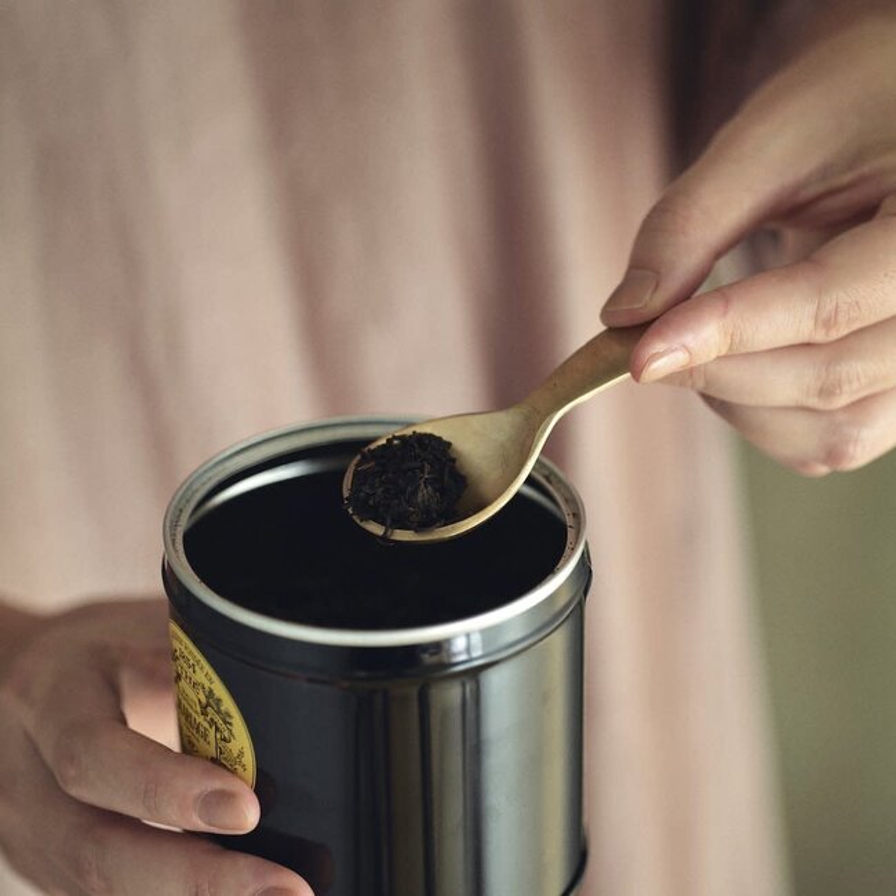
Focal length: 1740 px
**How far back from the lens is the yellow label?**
301 millimetres.

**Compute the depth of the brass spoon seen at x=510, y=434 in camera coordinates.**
343 millimetres.

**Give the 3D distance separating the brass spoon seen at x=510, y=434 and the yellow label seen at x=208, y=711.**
83 millimetres.

